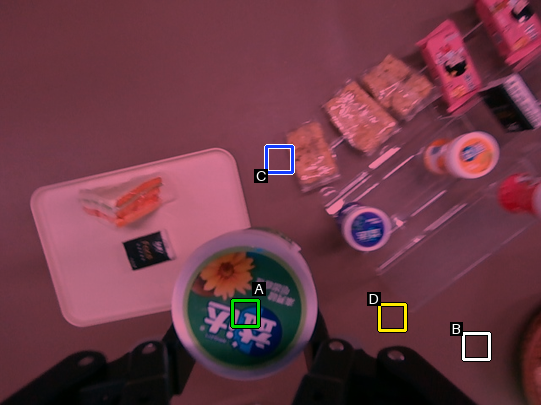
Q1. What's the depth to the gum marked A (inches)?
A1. 4.6

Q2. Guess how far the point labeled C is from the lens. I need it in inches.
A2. 22.2

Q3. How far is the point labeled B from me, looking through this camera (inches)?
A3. 23.2

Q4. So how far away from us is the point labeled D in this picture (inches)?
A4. 23.1

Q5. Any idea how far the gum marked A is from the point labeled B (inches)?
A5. 25.4

